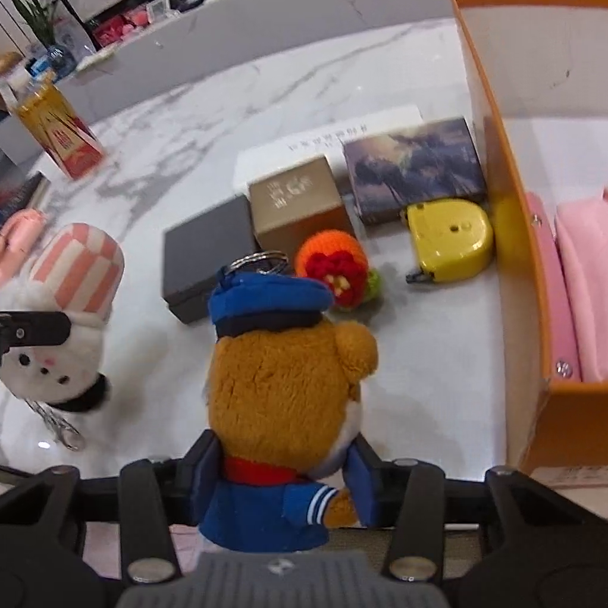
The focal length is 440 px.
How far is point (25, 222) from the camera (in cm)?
46.9
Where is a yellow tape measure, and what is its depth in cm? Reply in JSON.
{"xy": [451, 238], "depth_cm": 23.4}
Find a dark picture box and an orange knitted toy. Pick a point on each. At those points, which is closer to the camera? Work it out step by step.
Dark picture box: pixel (416, 167), depth ≈ 25.6 cm
Orange knitted toy: pixel (332, 268), depth ≈ 22.3 cm
Comparison: 22.3 < 25.6
Closer: orange knitted toy
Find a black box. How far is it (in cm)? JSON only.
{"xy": [207, 256], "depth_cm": 28.3}
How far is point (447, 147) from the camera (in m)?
0.249
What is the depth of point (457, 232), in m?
0.235
